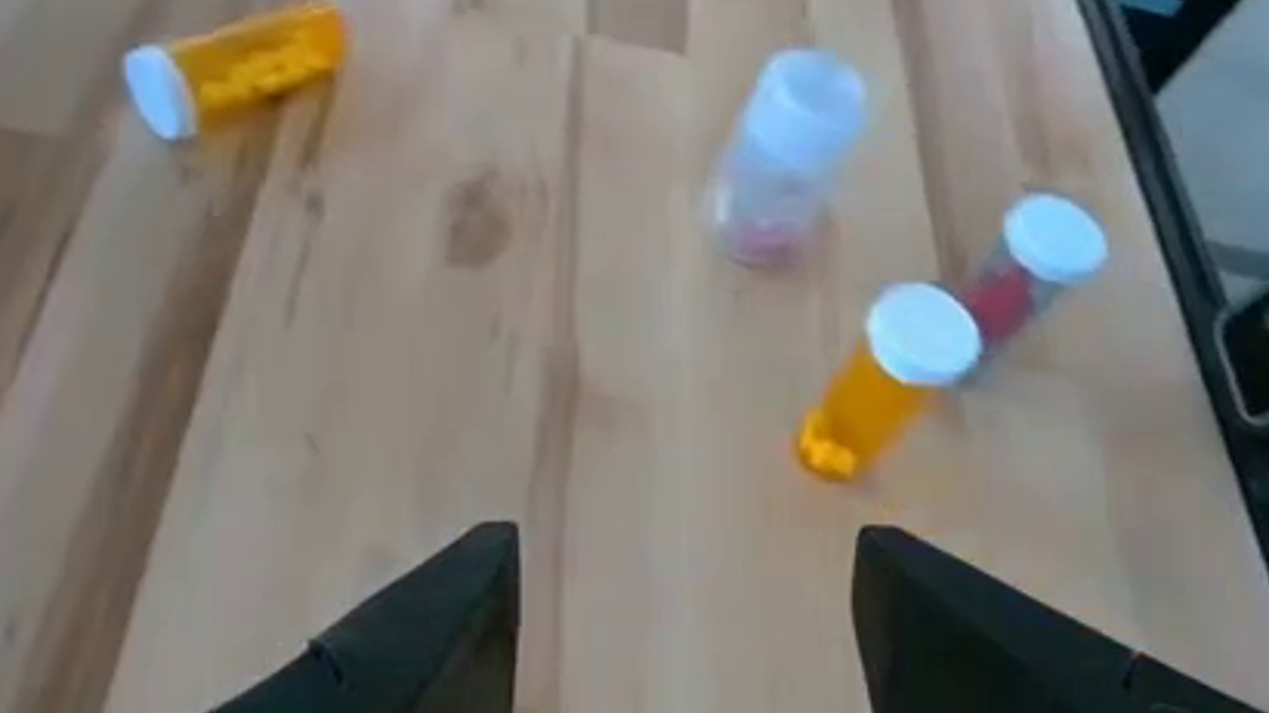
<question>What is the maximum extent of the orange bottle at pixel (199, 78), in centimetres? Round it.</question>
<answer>It's about 7cm long.</answer>
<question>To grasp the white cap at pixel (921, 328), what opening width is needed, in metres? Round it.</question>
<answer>Probably around 0.03m.</answer>
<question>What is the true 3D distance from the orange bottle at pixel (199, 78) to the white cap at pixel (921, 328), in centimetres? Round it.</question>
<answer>About 22cm apart.</answer>
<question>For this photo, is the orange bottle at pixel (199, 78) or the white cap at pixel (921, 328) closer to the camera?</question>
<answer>The white cap is closer to the camera.</answer>
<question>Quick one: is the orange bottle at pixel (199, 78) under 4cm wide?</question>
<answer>yes</answer>
